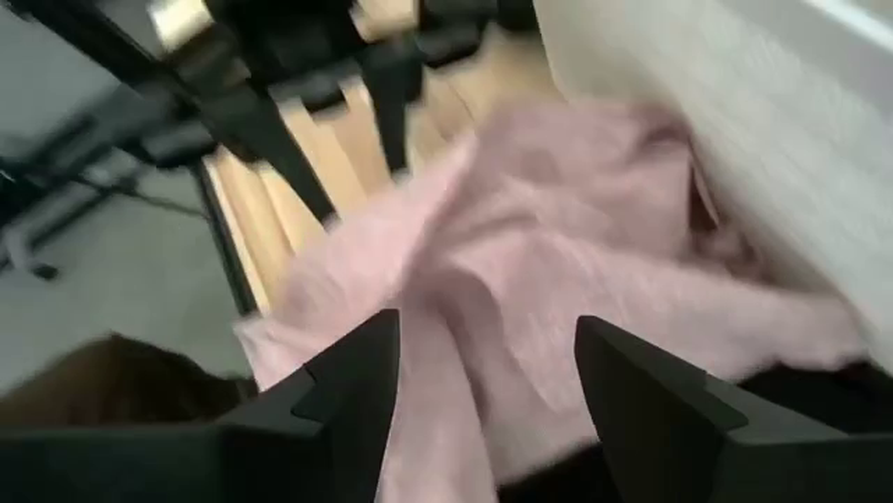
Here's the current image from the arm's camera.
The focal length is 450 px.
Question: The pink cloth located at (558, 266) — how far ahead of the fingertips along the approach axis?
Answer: ~8.8 cm

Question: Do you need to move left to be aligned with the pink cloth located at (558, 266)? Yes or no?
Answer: no

